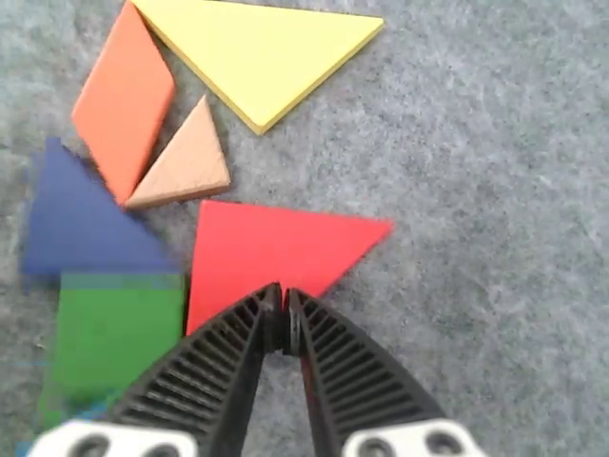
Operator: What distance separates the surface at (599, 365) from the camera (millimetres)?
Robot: About 161 millimetres
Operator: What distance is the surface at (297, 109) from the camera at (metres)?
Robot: About 0.167 metres
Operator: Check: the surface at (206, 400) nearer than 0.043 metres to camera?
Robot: No
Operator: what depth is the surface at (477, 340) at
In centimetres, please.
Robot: About 15.6 centimetres
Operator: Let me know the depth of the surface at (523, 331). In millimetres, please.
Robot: About 160 millimetres
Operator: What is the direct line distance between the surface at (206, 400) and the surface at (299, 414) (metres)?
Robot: About 0.062 metres
